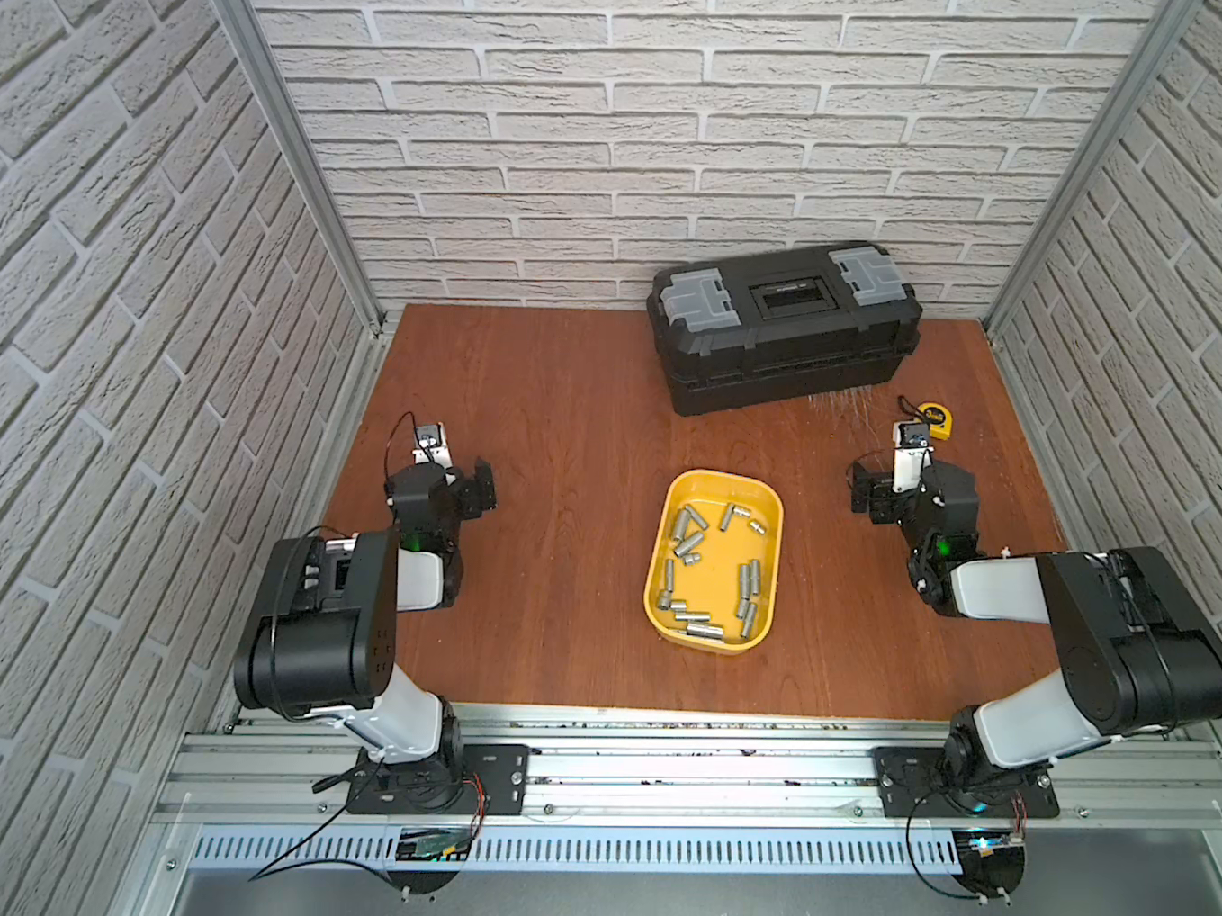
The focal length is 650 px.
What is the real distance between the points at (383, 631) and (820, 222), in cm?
91.7
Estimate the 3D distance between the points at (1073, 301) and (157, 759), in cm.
139.8
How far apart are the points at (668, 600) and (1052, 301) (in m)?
0.818
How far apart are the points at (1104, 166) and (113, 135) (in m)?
1.267
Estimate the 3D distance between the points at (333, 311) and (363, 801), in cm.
75.7
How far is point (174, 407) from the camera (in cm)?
74.7
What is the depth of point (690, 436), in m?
1.070
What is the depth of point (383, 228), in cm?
111.6
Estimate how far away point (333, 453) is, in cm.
109.1
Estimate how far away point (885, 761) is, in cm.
76.5
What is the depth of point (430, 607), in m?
0.680
